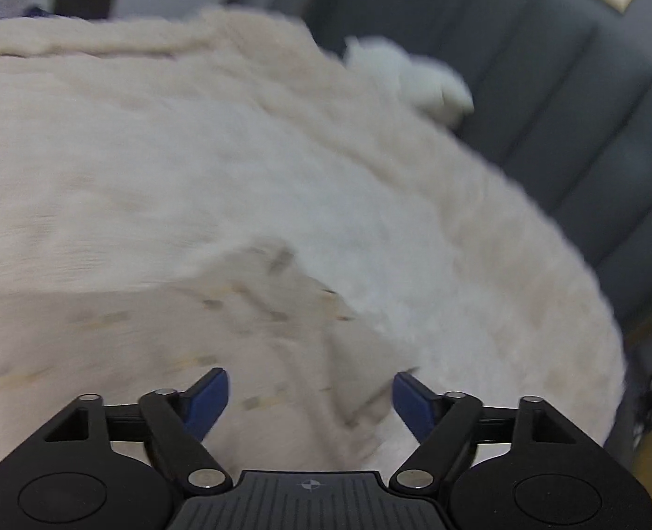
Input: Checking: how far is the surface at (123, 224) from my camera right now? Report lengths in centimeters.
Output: Estimated at 31.6 centimeters.
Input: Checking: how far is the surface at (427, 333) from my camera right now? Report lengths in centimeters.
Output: Estimated at 40.6 centimeters.
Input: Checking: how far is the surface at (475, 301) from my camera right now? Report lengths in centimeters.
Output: Estimated at 50.7 centimeters.
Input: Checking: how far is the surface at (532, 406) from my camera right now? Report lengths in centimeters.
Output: Estimated at 8.4 centimeters.
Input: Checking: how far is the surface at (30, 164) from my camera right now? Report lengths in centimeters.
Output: Estimated at 30.7 centimeters.
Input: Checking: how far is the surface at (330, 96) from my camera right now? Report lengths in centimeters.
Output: Estimated at 71.9 centimeters.
